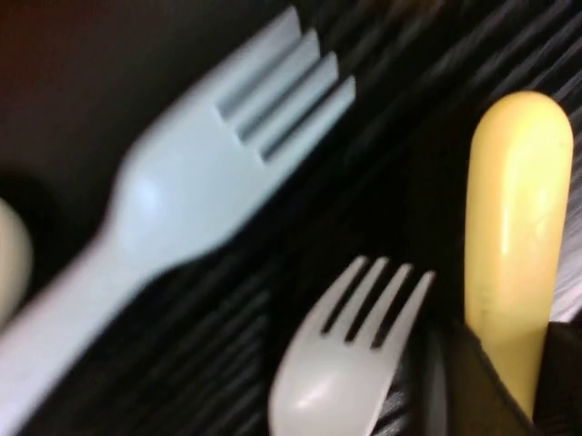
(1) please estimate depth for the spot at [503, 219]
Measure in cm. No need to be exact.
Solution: 10 centimetres
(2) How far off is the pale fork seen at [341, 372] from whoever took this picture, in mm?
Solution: 132 millimetres
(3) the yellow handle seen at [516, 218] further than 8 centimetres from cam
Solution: yes
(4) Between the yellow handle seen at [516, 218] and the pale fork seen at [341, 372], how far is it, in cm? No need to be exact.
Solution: 6 centimetres
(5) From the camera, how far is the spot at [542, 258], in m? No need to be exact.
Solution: 0.11 metres
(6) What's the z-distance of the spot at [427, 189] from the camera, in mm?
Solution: 133 millimetres
